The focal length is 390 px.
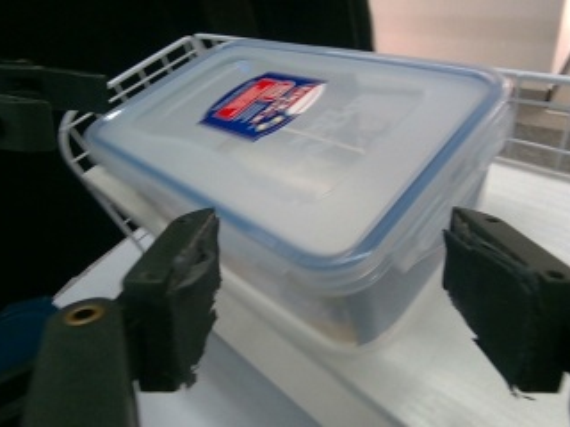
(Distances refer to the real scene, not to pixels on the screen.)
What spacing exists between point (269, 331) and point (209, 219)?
32.4 centimetres

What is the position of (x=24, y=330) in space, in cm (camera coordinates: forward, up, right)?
(45.2, -13.3, -29.8)

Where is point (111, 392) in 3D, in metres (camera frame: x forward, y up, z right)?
(0.054, -0.025, -0.024)

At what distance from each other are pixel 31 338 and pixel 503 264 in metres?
0.53

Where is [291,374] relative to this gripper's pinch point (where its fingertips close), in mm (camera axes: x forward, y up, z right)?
(251, -145, -7)

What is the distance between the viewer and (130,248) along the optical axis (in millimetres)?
567

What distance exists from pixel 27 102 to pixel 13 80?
0.08 meters

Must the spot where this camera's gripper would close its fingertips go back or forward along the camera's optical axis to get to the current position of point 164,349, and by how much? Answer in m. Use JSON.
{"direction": "back", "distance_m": 0.037}

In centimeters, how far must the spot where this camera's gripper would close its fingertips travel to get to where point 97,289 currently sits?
50.2

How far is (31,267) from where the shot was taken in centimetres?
94.0

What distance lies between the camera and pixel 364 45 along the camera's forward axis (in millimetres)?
1979

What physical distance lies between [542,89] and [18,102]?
1799 mm

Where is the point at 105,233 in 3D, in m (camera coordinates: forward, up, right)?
(1.031, -0.053, -0.467)

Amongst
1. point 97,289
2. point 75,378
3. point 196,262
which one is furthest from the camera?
point 97,289

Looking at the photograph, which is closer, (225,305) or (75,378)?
(75,378)

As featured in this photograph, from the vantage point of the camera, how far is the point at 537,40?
4.683 feet

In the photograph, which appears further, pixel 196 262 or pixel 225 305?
pixel 225 305

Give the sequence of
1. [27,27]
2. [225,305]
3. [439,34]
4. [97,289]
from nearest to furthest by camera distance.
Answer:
[225,305]
[97,289]
[27,27]
[439,34]

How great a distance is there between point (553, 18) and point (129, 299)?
5.887ft

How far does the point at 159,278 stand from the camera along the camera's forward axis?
7.3cm

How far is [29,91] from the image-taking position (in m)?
0.24

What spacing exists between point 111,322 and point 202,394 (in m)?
0.36

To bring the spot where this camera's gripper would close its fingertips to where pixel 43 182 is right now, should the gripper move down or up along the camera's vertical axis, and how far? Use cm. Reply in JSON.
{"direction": "up", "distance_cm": 7.6}

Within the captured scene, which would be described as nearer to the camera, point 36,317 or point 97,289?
point 36,317

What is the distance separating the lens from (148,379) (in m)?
0.08

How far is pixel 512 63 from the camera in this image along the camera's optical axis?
4.992ft

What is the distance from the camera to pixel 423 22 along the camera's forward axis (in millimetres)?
1693
